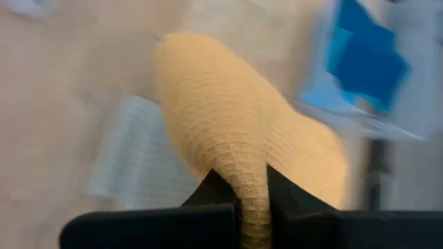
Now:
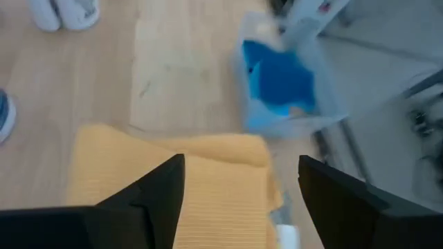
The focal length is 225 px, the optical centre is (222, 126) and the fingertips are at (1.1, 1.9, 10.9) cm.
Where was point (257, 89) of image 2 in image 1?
[335, 62]
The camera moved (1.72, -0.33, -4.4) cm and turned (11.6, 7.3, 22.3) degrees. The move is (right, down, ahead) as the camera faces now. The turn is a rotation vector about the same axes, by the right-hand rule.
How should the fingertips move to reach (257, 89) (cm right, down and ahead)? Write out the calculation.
In image 1: (335, 62)
Lens distortion: small
With the camera's turn undone = (335, 62) rotated by (-11.6, -7.3, -22.3) degrees = (276, 81)
Parallax in x = 276 - 257 = 19 px
Pixels from centre = 276 - 222 = 54 px
Depth = (focal length * move right - pixels from centre * move ahead) / parallax = (225 * 1.72 - 54 * (-4.4)) / 19 = (387 - (-237.6)) / 19 = 624.6 / 19 = 32.9 cm
Right of the camera = (x - centre x) * depth / focal length = (257 - 222) * 32.9 / 225 = 5.1 cm
Down from the camera = (y - centre y) * depth / focal length = (89 - 126) * 32.9 / 225 = -5.4 cm
Offset = (right, down, depth) - fingertips = (5.1, -5.4, 32.9) - (1.1, 1.9, 10.9) = (4.0, -7.3, 22.0) cm
Would the fingertips close on that exact spot? no
